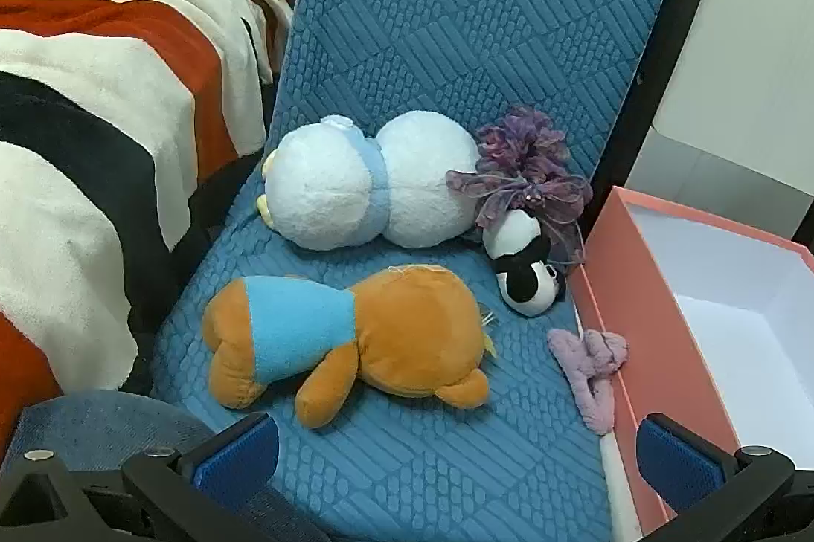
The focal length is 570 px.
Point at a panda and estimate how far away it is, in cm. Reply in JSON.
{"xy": [531, 285], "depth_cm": 51.8}
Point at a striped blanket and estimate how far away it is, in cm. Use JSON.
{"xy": [77, 47], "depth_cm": 37.4}
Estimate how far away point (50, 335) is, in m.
0.249
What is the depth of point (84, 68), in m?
0.362
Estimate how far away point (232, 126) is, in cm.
57.7
